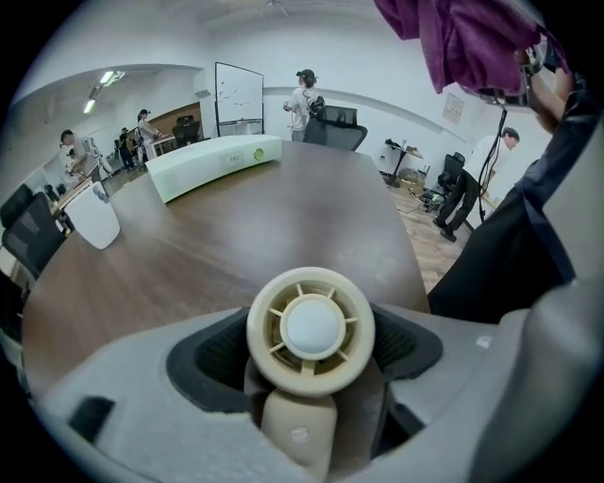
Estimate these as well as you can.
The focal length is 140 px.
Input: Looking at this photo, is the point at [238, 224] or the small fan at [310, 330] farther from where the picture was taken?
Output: point at [238, 224]
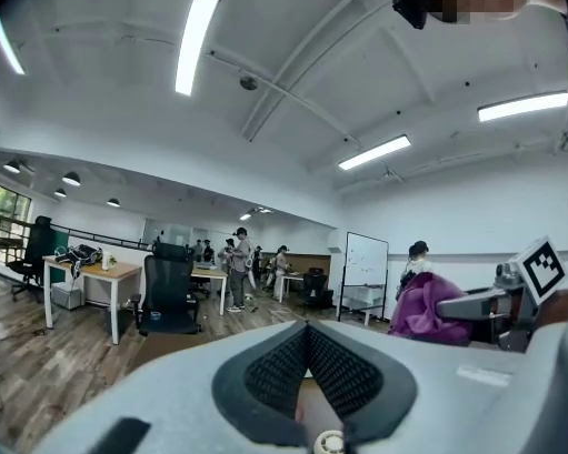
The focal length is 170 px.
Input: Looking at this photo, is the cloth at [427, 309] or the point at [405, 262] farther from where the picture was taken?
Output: point at [405, 262]
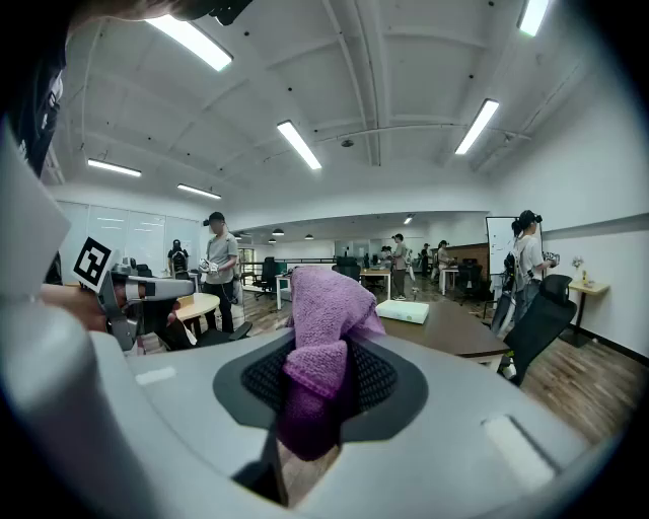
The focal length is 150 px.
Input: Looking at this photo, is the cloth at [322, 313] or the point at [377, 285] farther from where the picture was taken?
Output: point at [377, 285]
